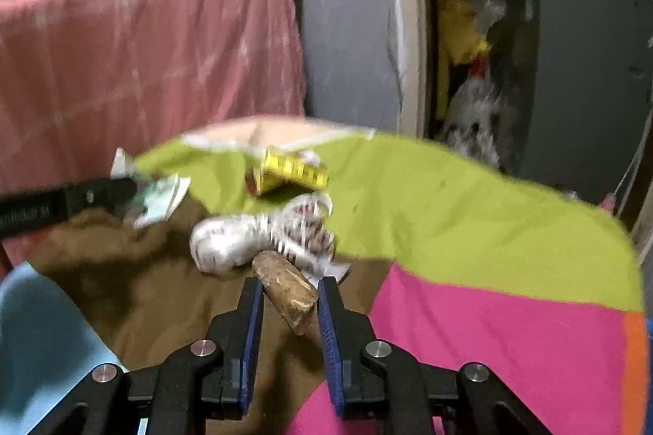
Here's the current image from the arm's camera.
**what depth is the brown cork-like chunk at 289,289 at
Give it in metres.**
0.117 m

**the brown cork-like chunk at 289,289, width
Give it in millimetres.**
15 mm

